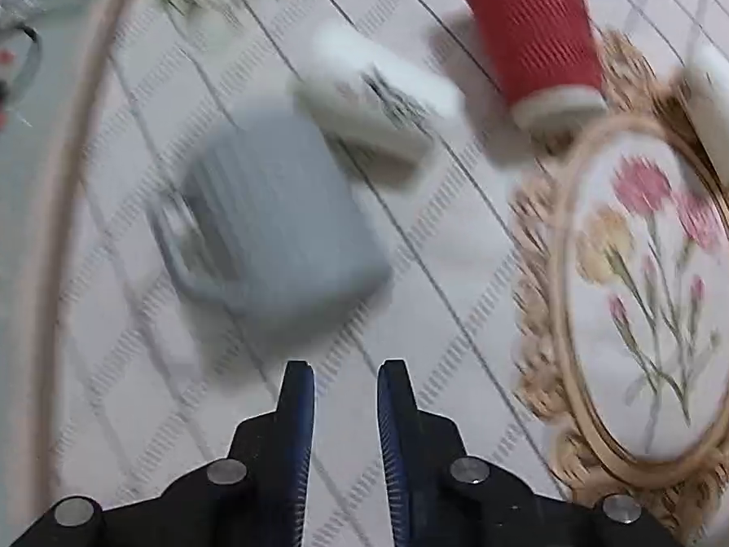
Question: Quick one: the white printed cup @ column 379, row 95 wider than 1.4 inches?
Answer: Yes

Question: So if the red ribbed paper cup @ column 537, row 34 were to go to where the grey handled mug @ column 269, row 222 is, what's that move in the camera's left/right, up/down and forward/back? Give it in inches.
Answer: 6.0 to the left, then 4.5 down, then 0.8 back

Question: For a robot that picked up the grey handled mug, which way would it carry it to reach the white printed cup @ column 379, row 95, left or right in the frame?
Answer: right

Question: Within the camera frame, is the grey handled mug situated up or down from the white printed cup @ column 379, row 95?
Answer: down

